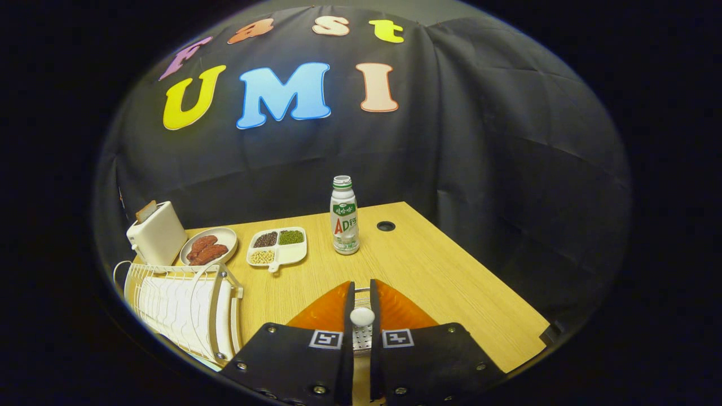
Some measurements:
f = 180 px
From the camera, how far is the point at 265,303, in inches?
From the viewpoint of this photo, the point at 265,303 is 10.3 in away.
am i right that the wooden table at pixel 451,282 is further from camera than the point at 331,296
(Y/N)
Y
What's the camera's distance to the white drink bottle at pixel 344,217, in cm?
The depth of the white drink bottle at pixel 344,217 is 34.9 cm.
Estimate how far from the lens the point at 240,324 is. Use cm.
Seen from the camera, the point at 240,324 lies at a depth of 20.0 cm.
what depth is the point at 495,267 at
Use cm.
The point at 495,267 appears at a camera distance of 60.2 cm.
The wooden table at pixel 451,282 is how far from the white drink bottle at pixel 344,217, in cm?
The estimated distance from the wooden table at pixel 451,282 to the white drink bottle at pixel 344,217 is 25.0 cm.
